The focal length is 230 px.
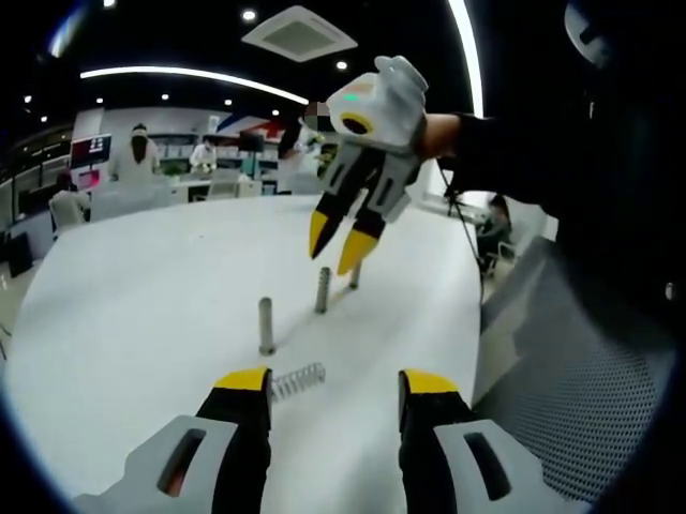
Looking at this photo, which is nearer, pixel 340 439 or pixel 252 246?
pixel 340 439

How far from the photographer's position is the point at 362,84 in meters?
0.134

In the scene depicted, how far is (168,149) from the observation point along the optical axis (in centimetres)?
280.9

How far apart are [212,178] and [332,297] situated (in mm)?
3045

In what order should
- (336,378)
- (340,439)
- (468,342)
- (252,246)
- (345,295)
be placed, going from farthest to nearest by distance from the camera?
(252,246), (345,295), (468,342), (336,378), (340,439)

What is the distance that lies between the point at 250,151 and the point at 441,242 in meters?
3.834

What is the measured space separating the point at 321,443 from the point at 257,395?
0.091 metres

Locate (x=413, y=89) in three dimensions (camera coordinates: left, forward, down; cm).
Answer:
(-5.1, 12.1, -12.6)

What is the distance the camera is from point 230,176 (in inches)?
108.45

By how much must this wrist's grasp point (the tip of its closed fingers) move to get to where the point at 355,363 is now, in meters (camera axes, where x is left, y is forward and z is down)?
(-0.010, 0.095, 0.040)

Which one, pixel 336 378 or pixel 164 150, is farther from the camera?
pixel 164 150

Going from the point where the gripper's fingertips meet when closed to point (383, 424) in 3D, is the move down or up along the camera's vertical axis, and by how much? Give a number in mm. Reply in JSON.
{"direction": "down", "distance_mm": 69}

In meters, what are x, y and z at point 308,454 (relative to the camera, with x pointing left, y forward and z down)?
(0.023, 0.115, 0.131)

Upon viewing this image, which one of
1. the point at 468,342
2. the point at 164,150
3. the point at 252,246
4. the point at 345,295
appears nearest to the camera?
the point at 468,342

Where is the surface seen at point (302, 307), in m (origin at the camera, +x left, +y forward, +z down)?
(0.051, 0.288, 0.056)

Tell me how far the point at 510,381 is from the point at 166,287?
45.7cm

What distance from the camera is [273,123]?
4175 millimetres

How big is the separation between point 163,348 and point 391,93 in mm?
305

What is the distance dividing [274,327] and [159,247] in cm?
37.6

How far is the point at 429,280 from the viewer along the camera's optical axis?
0.436 meters

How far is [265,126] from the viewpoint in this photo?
160.41 inches

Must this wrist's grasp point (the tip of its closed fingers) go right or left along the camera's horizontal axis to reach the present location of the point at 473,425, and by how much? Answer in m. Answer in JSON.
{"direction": "right", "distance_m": 0.040}

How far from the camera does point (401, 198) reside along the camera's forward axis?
0.189 m

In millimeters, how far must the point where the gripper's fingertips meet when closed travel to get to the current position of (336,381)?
85

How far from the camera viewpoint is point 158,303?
22.4 centimetres

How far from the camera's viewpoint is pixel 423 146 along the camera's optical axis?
18.3 cm
